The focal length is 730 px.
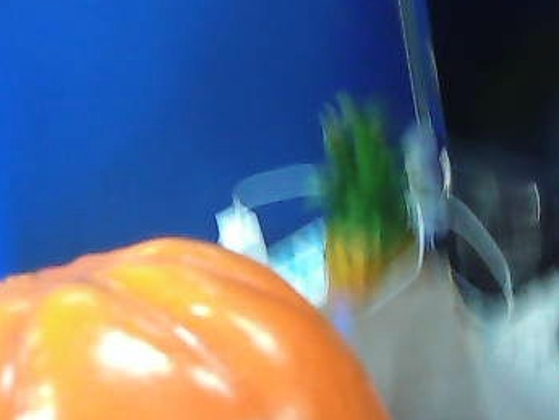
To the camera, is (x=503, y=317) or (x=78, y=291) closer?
(x=78, y=291)

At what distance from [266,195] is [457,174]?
0.245 m

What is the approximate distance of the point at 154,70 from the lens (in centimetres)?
71.2

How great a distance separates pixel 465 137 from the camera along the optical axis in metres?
0.611

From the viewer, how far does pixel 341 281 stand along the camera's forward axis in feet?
2.280

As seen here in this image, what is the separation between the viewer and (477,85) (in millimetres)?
574

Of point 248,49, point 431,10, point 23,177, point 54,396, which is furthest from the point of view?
point 248,49

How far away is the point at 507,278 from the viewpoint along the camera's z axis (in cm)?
70.0

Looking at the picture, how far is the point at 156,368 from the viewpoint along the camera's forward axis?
0.085m

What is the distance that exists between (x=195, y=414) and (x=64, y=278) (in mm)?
32

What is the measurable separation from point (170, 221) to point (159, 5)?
21.8 cm

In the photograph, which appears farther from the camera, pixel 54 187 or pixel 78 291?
pixel 54 187

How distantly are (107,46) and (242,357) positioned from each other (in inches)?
24.90

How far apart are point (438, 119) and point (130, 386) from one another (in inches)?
22.64

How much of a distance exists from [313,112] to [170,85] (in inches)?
7.01

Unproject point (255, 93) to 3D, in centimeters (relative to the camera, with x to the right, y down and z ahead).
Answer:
(-2.6, -12.3, 78.2)

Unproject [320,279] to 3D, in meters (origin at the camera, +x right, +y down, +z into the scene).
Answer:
(0.043, 0.074, 0.790)

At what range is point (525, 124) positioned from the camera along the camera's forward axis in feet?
1.812

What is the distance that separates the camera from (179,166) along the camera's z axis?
75.7 cm

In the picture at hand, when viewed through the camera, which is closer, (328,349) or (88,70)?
(328,349)

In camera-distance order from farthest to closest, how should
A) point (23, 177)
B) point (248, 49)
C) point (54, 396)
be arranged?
1. point (248, 49)
2. point (23, 177)
3. point (54, 396)

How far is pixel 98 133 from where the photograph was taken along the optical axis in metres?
0.699

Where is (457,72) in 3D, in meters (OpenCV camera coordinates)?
(0.134, -0.104, 0.583)
